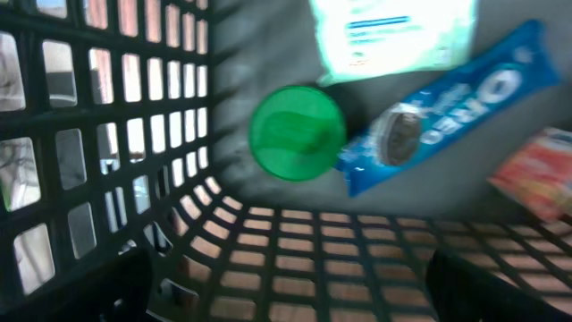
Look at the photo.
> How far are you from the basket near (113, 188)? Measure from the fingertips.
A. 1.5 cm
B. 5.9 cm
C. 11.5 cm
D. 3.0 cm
C
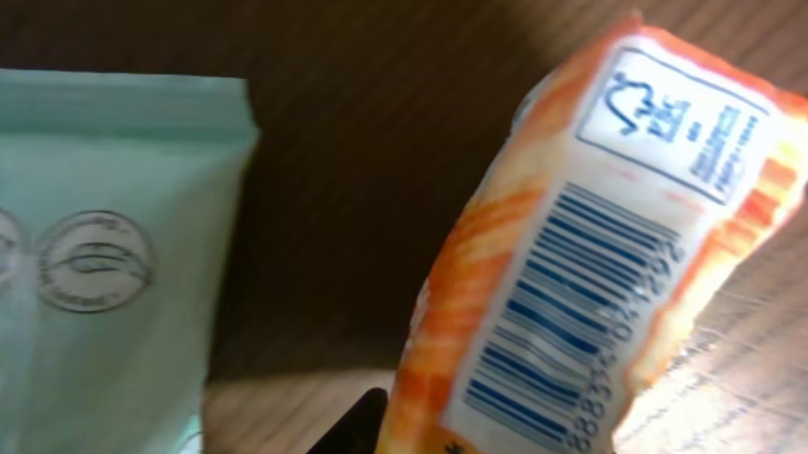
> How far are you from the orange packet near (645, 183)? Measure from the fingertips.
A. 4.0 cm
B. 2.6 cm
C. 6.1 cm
C
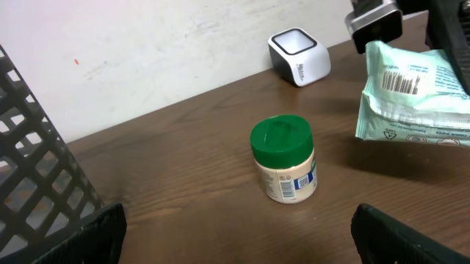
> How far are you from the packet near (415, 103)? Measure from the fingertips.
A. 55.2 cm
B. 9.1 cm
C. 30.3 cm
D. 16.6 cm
D
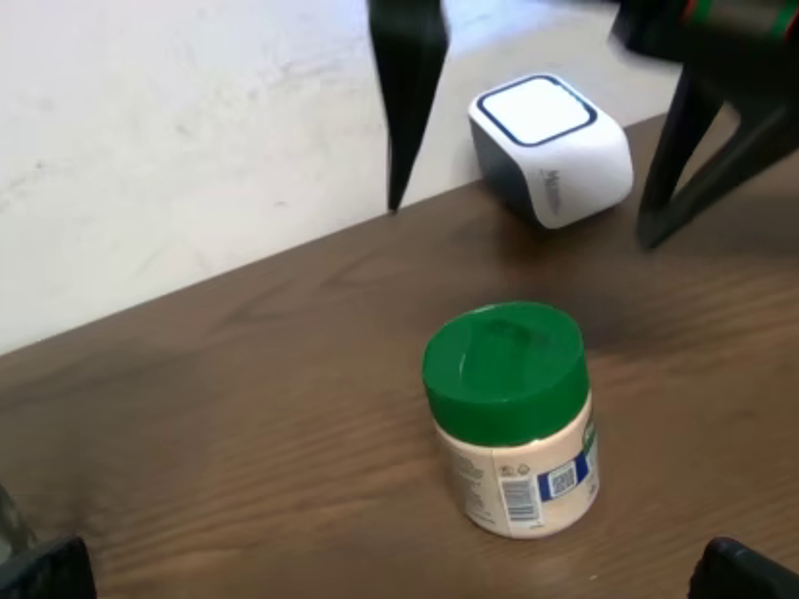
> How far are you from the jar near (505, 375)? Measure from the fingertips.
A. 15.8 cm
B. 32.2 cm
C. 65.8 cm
A
